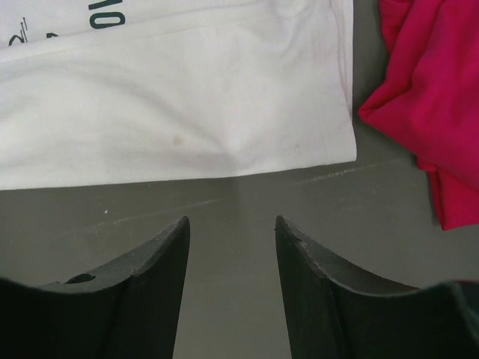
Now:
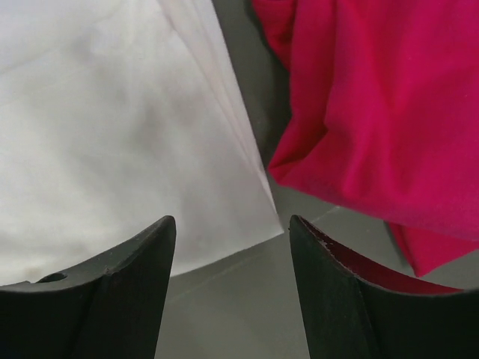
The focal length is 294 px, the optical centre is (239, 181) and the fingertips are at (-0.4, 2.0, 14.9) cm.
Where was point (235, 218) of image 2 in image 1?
[324, 139]
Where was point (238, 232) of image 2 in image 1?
[324, 149]
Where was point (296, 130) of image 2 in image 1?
[385, 87]
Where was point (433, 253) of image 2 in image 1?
[461, 212]
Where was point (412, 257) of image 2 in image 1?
[443, 213]
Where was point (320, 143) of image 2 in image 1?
[402, 95]
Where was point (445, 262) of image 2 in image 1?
[470, 224]
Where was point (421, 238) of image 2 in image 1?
[455, 195]
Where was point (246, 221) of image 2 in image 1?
[331, 142]
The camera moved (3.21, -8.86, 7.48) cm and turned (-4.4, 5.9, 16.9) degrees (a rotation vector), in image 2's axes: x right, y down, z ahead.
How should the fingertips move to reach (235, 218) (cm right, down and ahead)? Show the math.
Same point in image 1: (324, 139)
Lens distortion: small
Without the rotation = (324, 139) rotated by (4.4, -5.9, -16.9) degrees = (275, 99)
Shift in y = 99 - 218 = -119 px
Pixels from centre = 99 - 181 = -82 px
Depth = (focal length * move down - pixels from centre * move ahead) / shift = (294 * (-8.86) - (-82) * 7.48) / (-119) = (-2604.84 - (-613.36)) / (-119) = -1991.48 / (-119) = 16.7 cm
Right of the camera = (x - centre x) * depth / focal length = (235 - 239) * 16.7 / 294 = -0.2 cm
Down from the camera = (y - centre y) * depth / focal length = (218 - 181) * 16.7 / 294 = 2.1 cm
From the fingertips = (right, down, depth) - fingertips = (-0.2, 2.1, 16.7) - (-0.4, 2.0, 14.9) = (0.2, 0.1, 1.8) cm
Is that point where the fingertips would close? maybe
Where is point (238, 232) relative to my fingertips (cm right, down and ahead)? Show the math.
Same point in image 1: (324, 149)
Lens distortion: small
Without the rotation = (324, 149) rotated by (4.4, -5.9, -16.9) degrees = (277, 108)
Shift in y = 108 - 232 = -124 px
Pixels from centre = 108 - 181 = -73 px
Depth = (focal length * move down - pixels from centre * move ahead) / shift = (294 * (-8.86) - (-73) * 7.48) / (-124) = (-2604.84 - (-546.04)) / (-124) = -2058.8 / (-124) = 16.6 cm
Right of the camera = (x - centre x) * depth / focal length = (238 - 239) * 16.6 / 294 = -0.1 cm
Down from the camera = (y - centre y) * depth / focal length = (232 - 181) * 16.6 / 294 = 2.9 cm
From the fingertips = (right, down, depth) - fingertips = (-0.1, 2.9, 16.6) - (-0.4, 2.0, 14.9) = (0.3, 0.9, 1.7) cm
Is that point where the fingertips would close? maybe
